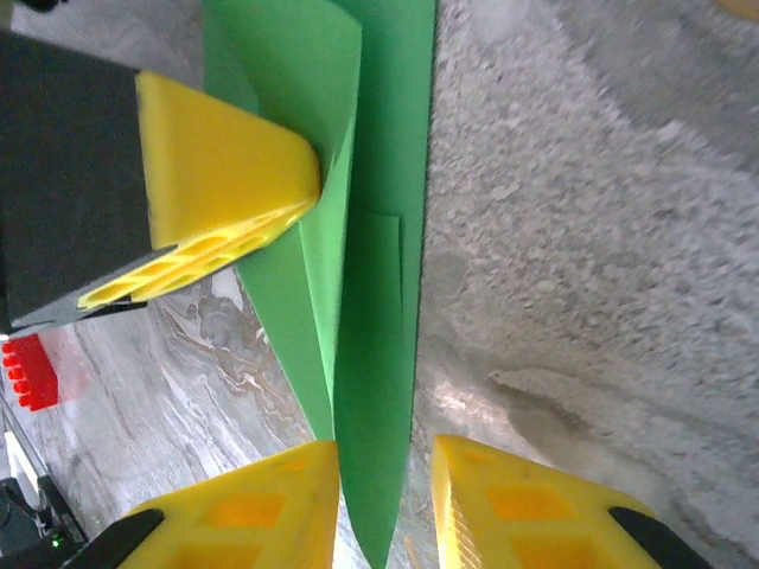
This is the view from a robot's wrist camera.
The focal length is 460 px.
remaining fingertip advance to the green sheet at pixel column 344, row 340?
Approximately 38 mm.
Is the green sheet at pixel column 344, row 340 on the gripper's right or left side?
Left, I think.
